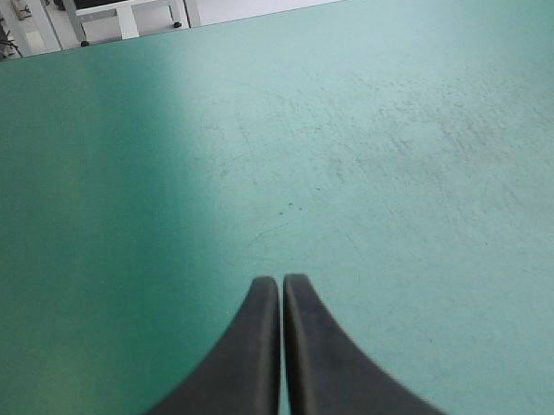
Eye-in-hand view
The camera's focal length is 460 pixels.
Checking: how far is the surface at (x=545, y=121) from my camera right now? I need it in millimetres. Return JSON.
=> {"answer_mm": 439}
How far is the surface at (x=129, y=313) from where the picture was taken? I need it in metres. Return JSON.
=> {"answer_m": 0.320}
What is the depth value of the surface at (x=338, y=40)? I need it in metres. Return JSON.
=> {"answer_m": 0.611}
